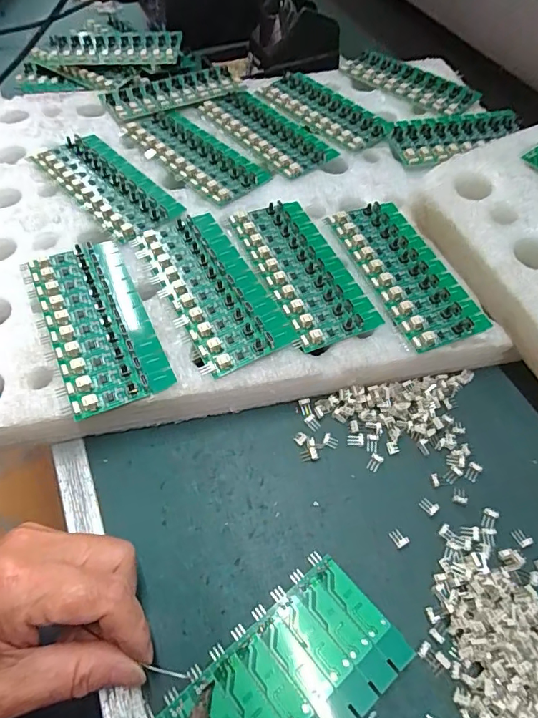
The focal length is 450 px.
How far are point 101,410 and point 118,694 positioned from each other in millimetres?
145

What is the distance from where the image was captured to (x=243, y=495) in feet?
0.917

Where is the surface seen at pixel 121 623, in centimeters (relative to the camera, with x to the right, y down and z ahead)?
(-6.5, 11.6, 19.5)

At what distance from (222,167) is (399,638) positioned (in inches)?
14.61

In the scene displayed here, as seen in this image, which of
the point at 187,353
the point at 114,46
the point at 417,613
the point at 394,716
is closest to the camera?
the point at 394,716

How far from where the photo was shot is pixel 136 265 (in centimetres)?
33.1

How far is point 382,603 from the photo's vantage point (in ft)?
0.814

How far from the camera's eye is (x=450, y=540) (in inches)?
10.46

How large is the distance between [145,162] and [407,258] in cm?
24.3

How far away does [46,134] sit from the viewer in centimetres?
42.4

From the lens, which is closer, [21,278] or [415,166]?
[21,278]

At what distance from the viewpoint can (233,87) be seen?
0.470m

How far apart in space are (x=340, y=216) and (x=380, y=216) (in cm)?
3.3

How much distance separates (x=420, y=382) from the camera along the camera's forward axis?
0.321 meters

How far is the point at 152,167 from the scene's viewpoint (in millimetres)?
403

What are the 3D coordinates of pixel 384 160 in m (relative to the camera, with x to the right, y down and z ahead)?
(0.105, -0.179, 0.418)

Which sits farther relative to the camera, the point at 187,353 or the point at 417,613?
the point at 187,353

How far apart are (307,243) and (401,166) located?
0.454ft

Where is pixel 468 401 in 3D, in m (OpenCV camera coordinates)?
(0.141, 0.030, 0.320)

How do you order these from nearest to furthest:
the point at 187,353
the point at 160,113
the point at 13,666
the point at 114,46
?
the point at 13,666 → the point at 187,353 → the point at 160,113 → the point at 114,46

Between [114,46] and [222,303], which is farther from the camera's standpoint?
[114,46]

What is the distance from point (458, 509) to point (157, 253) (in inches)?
10.51

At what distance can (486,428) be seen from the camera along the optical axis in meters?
0.310
